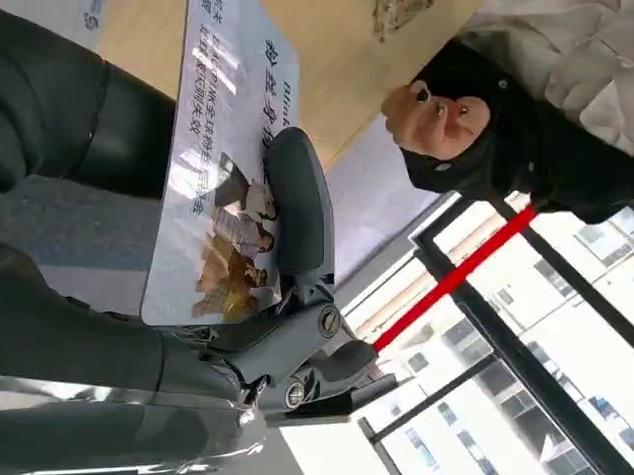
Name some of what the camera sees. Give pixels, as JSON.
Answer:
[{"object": "printed white card", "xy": [225, 168]}]

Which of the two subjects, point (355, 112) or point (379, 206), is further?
point (379, 206)

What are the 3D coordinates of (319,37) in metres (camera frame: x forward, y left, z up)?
(0.463, -0.002, 0.217)

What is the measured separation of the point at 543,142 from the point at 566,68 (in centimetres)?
12.0

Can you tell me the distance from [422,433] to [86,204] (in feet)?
10.528

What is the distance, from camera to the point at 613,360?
2.860 m

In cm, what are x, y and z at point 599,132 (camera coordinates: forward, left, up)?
(69.3, -44.8, 16.7)

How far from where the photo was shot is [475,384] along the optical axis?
338.4cm

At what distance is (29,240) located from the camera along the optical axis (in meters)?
1.405

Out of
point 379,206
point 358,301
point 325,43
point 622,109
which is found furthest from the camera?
point 358,301

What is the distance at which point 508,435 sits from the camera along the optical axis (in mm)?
3200

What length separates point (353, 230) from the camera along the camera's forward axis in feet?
9.509

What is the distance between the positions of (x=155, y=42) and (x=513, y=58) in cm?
62.1

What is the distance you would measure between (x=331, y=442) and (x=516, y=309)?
173.6 cm

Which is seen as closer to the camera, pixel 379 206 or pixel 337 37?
pixel 337 37

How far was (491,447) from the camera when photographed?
3.252 meters

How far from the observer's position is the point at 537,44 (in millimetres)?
716

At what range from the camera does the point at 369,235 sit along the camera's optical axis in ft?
10.217
